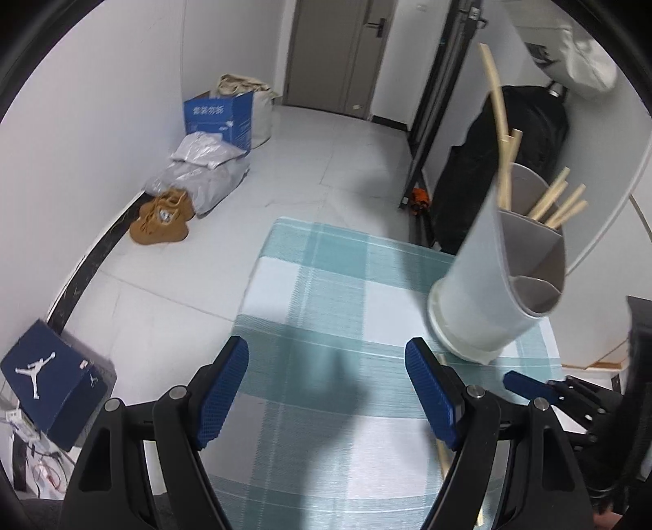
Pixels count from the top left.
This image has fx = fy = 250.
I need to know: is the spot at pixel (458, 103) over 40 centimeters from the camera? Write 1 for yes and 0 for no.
1
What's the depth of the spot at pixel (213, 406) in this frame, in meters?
Approx. 0.071 meters
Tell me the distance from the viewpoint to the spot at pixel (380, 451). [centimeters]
Approx. 16.6 centimeters
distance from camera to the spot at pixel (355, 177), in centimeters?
Approx. 124.9 centimeters
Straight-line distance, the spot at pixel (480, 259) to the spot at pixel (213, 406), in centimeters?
Approx. 20.0 centimeters
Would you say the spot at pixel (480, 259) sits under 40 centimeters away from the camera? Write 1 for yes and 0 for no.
1
